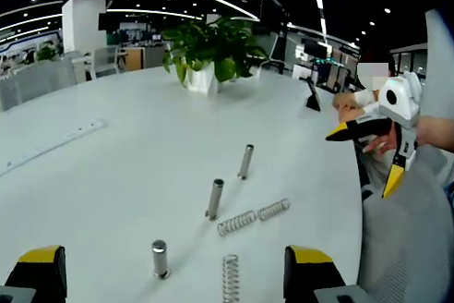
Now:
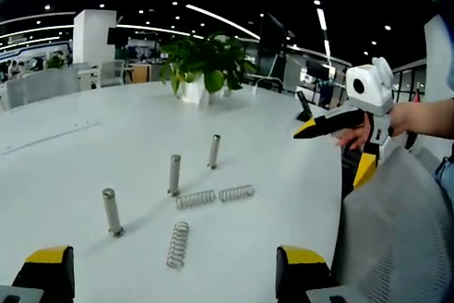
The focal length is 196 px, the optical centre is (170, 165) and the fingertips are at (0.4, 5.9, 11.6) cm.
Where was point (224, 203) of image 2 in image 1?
[263, 222]
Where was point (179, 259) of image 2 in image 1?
[233, 296]
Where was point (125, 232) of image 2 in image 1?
[171, 272]
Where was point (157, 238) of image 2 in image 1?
[206, 275]
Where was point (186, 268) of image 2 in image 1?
out of view
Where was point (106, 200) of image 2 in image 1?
[154, 255]
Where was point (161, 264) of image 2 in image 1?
out of view
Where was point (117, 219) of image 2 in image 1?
[165, 264]
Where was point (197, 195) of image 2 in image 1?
[237, 218]
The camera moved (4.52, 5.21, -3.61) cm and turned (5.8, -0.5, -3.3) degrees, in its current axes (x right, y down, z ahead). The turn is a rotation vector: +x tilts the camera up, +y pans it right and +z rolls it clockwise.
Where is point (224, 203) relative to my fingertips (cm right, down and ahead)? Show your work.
In image 1: (263, 222)
Lens distortion: too large to triangulate
Estimated depth: about 25.3 cm
Right of the camera: about 7.3 cm
Down from the camera: about 5.2 cm
Offset = (right, down, depth) - fingertips = (7.3, 5.2, 25.3) - (0.4, 5.9, 11.6) = (6.9, -0.7, 13.7) cm
Between the fingers? no
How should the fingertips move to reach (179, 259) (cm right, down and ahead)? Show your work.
In image 1: (233, 296)
Lens distortion: too large to triangulate
Estimated depth: about 17.8 cm
Right of the camera: about 0.9 cm
Down from the camera: about 9.4 cm
Offset = (right, down, depth) - fingertips = (0.9, 9.4, 17.8) - (0.4, 5.9, 11.6) = (0.5, 3.5, 6.2) cm
Between the fingers? no
